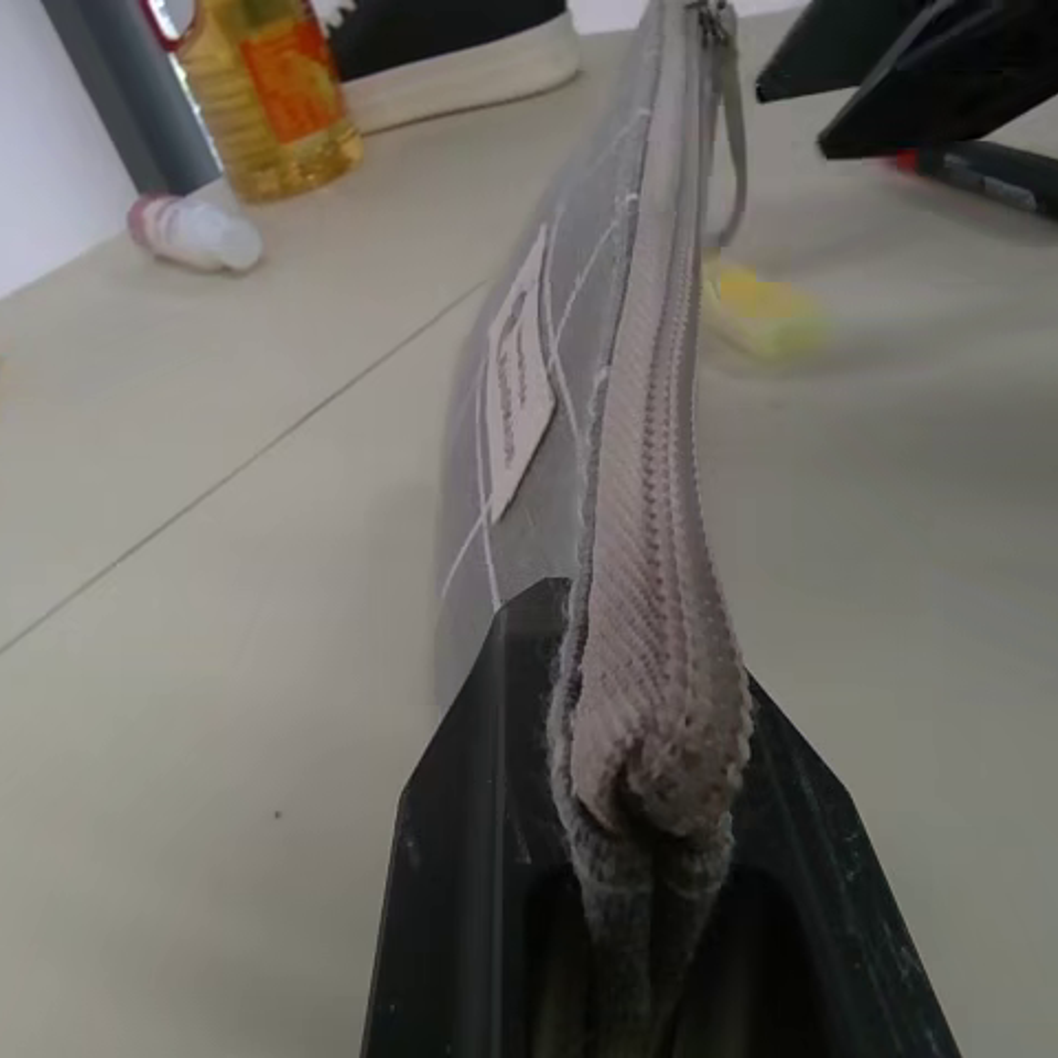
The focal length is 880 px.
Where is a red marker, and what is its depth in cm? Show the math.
Position in the image: (1006, 181)
Edges: (1005, 205), (1019, 150)
Size in the image = sqrt((1019 - 1005)^2 + (205 - 150)^2) = 57 px
Real size: about 1.9 cm
Depth = focal length * real size / size in the image = 880 * 1.9 / 57 = 29.3 cm
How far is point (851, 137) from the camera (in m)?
0.174
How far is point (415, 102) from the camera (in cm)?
63.9
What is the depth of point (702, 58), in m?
0.137
